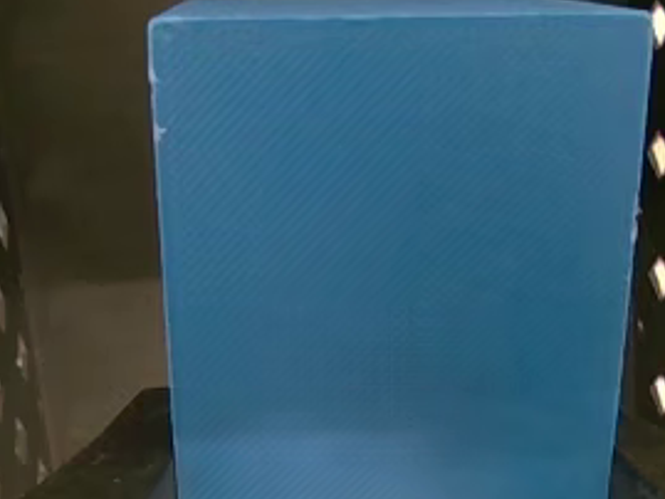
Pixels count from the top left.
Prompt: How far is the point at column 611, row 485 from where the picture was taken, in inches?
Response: approximately 3.4 in

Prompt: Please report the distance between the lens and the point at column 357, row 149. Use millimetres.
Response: approximately 76 mm

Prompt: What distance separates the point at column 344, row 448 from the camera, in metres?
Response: approximately 0.085 m

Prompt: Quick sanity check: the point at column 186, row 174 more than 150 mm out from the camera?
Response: no

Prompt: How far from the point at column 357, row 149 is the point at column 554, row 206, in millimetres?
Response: approximately 17 mm

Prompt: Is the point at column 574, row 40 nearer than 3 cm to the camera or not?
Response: no

